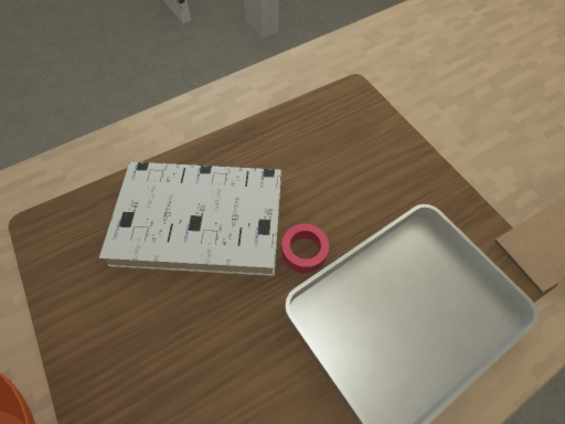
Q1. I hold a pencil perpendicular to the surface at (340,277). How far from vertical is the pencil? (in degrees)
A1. Around 1°.

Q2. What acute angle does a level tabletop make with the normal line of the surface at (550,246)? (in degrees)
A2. Around 68°.

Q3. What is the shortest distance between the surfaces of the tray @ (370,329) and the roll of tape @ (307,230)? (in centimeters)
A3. Around 0.8 centimetres.

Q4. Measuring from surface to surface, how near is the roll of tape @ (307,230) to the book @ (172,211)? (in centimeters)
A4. Around 0.6 centimetres.

